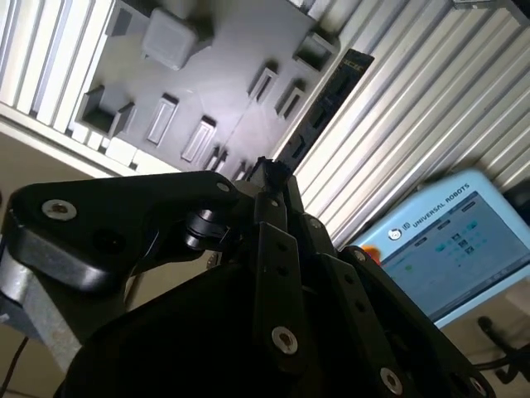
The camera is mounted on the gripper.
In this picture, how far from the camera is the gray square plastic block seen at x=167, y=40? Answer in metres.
0.204m

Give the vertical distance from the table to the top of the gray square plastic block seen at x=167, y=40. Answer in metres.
0.136m

